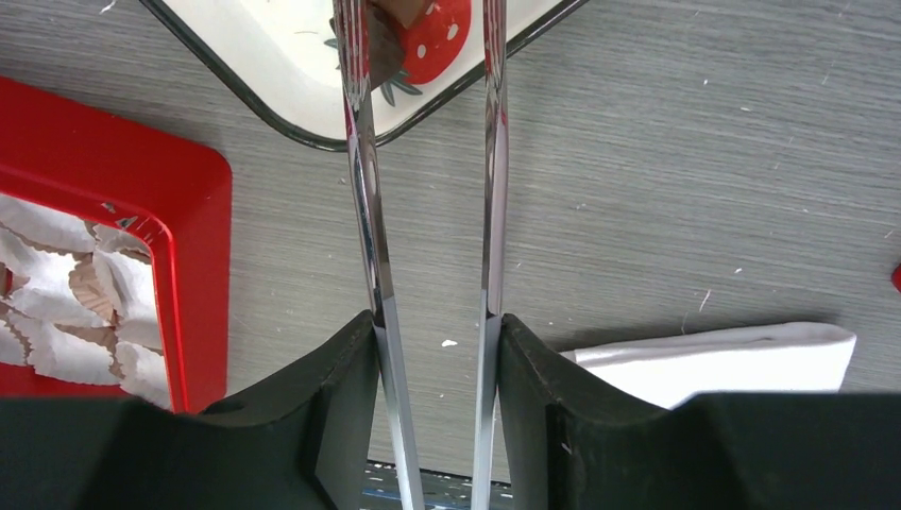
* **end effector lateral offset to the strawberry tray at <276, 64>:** left 6.5 centimeters
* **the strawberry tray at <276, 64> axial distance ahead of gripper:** 9.9 centimeters
